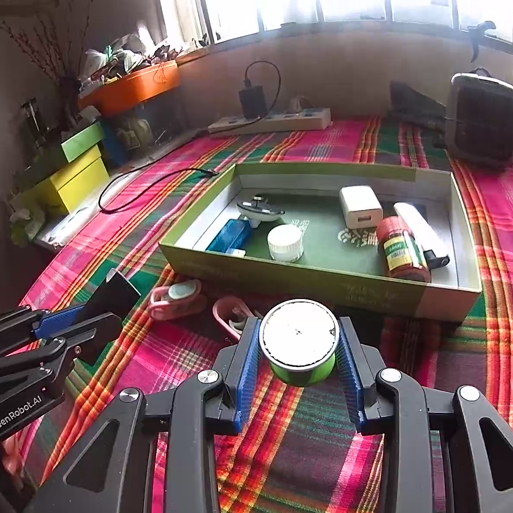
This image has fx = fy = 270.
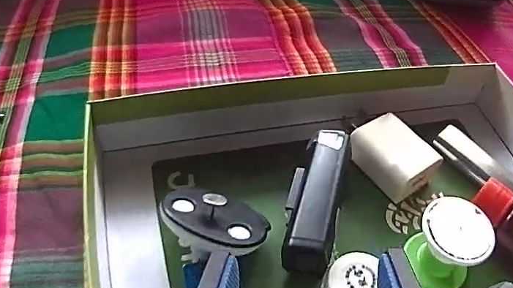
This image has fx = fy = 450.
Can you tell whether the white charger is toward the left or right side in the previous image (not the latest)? right
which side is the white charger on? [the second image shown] right
